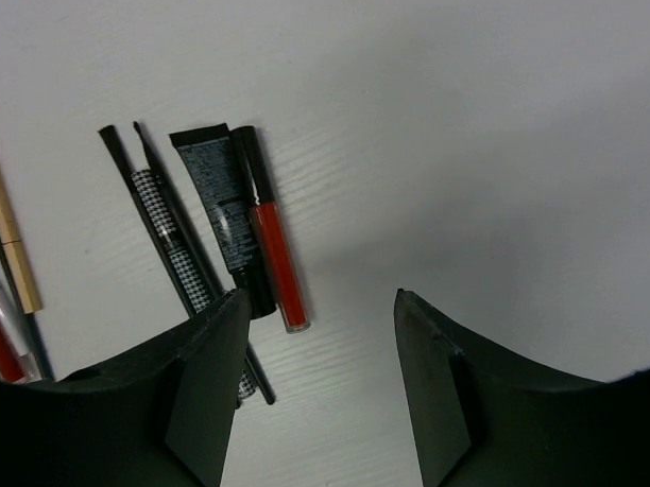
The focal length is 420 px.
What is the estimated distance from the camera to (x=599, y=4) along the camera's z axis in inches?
7.35

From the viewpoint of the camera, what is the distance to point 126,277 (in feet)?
0.727

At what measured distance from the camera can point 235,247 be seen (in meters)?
0.200

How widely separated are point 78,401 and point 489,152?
194 millimetres

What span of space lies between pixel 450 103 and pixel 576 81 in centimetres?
5.7

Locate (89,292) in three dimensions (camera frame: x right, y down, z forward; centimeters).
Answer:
(-12.8, 2.7, 22.5)

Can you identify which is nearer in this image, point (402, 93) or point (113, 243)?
point (402, 93)

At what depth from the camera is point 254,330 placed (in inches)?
8.61

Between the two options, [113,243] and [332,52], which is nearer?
[332,52]

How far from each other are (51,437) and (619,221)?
22.9 cm

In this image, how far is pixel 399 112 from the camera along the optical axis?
0.200m

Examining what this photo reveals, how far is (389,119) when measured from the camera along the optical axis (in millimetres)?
200

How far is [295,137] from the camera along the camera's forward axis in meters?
0.205

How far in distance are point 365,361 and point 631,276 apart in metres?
0.134

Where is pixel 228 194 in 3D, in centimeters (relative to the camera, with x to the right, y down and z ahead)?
(-4.6, -2.3, 19.9)

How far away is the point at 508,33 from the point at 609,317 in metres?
0.144

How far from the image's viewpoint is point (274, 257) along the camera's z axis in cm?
20.3

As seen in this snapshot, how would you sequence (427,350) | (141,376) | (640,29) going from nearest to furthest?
(141,376), (427,350), (640,29)

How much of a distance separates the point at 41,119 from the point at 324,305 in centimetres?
17.8

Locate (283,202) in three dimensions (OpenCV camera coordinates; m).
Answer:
(-0.021, -0.021, 0.209)

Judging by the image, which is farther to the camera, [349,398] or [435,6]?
[349,398]

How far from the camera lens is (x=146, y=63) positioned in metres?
0.207

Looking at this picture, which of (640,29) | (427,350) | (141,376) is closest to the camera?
(141,376)
